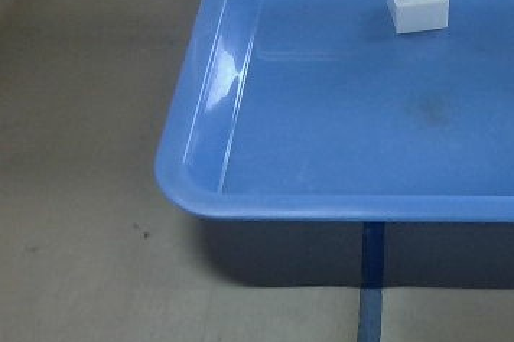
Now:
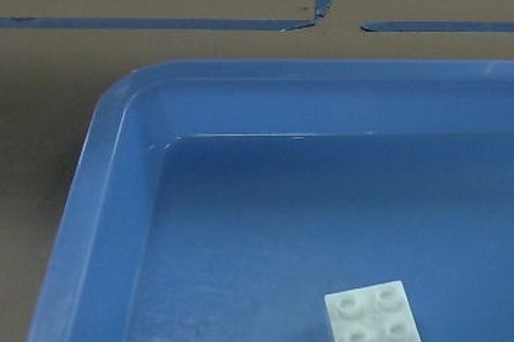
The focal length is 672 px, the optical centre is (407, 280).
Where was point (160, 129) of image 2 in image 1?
out of view
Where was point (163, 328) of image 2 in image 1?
[283, 4]
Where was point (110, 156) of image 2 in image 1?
out of view
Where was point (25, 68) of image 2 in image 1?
out of view
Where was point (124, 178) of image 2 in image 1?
out of view
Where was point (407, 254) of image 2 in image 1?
out of view
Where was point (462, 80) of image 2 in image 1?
out of view
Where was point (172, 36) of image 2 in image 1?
out of view
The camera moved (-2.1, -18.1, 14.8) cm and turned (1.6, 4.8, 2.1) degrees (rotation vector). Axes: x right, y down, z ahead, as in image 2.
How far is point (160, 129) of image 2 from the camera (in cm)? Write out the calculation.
Same point in image 1: out of view, so can't triangulate
Estimated depth ≈ 33.1 cm
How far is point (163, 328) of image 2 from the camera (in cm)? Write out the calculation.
Same point in image 1: (283, 4)
Lens distortion: small
With the camera's turn undone = (283, 4) rotated by (-1.6, -4.8, -2.1) degrees = (216, 26)
Disparity in y = 26 - 328 = -302 px
Pixels from centre = 26 - 280 = -254 px
Depth = (focal length × move down - pixels from centre × move ahead) / disparity = (672 × (-18.1) - (-254) × 14.8) / (-302) = (-12163.2 - (-3759.2)) / (-302) = -8404 / (-302) = 27.8 cm
